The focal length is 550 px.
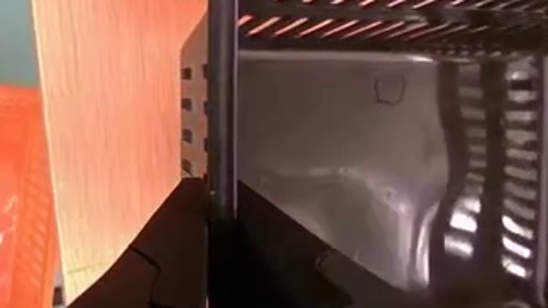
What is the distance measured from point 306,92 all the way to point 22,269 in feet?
0.735

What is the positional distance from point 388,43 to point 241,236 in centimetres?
9.5

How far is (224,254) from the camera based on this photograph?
0.091m

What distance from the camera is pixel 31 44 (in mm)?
298

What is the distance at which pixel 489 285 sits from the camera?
0.633 feet

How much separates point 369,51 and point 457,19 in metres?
0.030

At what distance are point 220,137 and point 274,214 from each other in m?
0.015

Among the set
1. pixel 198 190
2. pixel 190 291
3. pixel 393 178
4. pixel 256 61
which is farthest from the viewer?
pixel 393 178

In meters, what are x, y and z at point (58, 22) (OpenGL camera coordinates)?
(-0.064, 0.039, -0.156)

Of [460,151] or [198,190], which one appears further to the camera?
[460,151]

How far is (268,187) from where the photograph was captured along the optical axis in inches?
6.17

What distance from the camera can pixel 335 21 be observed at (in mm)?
135

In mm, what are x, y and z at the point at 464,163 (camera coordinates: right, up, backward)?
(58, -2, -186)

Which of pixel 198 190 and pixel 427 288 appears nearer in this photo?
pixel 198 190

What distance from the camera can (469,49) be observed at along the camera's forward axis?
0.179 metres

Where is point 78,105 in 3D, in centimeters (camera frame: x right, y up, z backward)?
(-6.0, 1.5, -16.1)

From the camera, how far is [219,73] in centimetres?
8.7

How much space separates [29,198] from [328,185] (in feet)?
0.682

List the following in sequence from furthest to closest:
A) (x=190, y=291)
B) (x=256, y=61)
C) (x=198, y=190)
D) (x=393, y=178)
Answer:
(x=393, y=178) > (x=256, y=61) > (x=198, y=190) > (x=190, y=291)

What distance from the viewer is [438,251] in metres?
0.184

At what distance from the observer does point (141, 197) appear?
0.573ft

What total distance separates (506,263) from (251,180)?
93 millimetres
